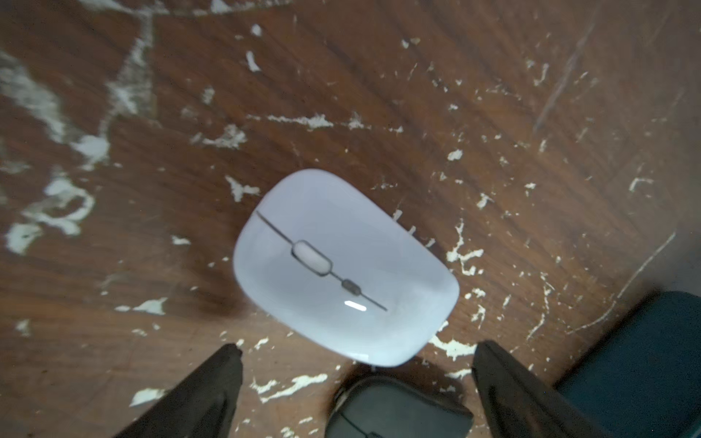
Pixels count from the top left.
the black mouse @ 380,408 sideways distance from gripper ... right by 1.4 centimetres
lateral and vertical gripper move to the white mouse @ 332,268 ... left by 0.7 centimetres; up by 3.1 centimetres
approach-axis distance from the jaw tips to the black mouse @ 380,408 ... 0.8 centimetres
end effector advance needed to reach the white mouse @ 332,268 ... 1.0 centimetres
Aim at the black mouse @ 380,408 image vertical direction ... down
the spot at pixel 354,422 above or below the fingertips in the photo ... below
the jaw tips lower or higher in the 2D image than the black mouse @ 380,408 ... higher
